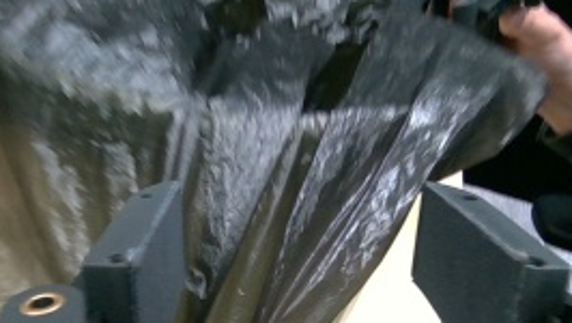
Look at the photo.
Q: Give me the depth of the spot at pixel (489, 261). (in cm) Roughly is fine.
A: 8 centimeters
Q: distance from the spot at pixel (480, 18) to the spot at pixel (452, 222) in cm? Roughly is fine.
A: 25 centimeters
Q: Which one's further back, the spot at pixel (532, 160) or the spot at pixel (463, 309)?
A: the spot at pixel (532, 160)
